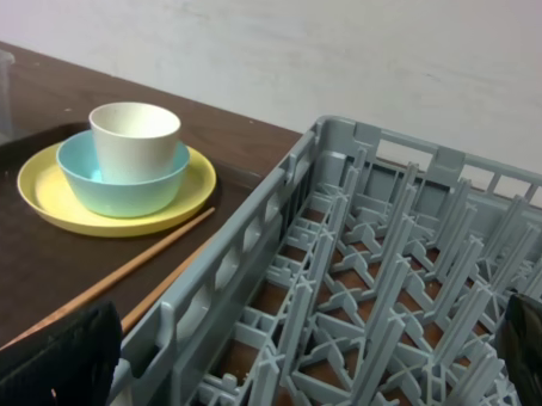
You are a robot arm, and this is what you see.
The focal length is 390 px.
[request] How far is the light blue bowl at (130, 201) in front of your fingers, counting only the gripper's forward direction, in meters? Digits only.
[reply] 0.240
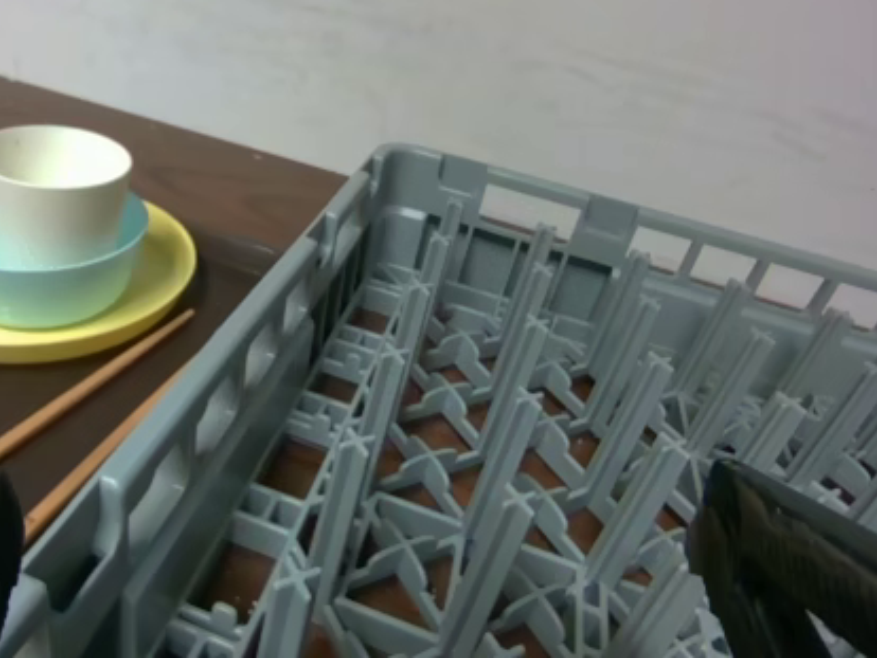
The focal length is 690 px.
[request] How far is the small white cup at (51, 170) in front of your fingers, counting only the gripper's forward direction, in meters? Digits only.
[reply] 0.290
